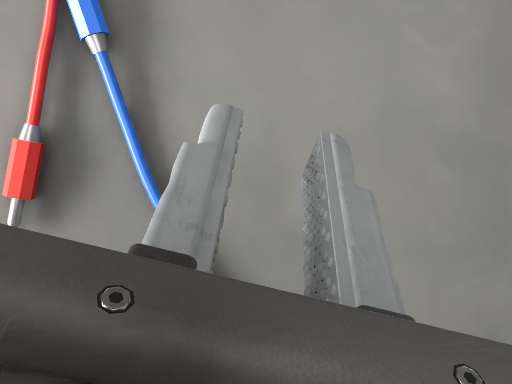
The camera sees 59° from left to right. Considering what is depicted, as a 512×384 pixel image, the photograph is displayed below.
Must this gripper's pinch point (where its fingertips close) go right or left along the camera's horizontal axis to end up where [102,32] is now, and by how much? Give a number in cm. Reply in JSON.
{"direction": "left", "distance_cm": 8.0}

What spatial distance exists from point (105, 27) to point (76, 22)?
1.3cm

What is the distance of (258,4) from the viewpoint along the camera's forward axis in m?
0.23

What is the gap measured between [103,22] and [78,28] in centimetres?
1.2

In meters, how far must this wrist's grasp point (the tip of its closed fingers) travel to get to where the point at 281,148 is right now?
0.09

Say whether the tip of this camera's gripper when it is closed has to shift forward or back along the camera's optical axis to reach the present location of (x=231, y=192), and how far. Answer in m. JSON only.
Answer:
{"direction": "forward", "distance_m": 0.088}

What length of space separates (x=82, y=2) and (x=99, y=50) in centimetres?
2.2

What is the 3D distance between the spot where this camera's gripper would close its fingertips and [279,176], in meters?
0.09

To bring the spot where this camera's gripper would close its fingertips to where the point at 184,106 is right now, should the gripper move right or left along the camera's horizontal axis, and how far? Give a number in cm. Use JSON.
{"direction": "left", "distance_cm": 4.3}

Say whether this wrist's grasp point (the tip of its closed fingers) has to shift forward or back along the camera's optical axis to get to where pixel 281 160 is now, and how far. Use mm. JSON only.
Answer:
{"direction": "forward", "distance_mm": 89}

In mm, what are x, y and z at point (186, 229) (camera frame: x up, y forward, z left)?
(-8, 91, 14)

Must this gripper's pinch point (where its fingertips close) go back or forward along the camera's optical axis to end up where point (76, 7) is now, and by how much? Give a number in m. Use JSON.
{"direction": "forward", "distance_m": 0.060}

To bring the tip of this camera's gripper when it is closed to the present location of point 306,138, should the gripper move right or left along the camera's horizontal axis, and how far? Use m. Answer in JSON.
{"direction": "right", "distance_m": 0.021}

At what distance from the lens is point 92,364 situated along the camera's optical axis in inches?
2.01

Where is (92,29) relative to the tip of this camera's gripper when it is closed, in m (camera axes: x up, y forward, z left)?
(0.061, 0.061, 0.083)

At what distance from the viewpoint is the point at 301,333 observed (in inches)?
2.46

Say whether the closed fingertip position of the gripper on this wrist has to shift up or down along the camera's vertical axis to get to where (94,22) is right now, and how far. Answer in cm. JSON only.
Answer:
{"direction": "up", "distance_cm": 6.4}

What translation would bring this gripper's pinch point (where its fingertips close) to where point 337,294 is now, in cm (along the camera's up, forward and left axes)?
(-3.6, -6.2, -1.0)

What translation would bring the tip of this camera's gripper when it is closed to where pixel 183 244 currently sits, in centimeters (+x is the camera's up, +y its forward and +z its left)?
(-2.6, -6.4, 2.0)

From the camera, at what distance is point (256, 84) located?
0.24m
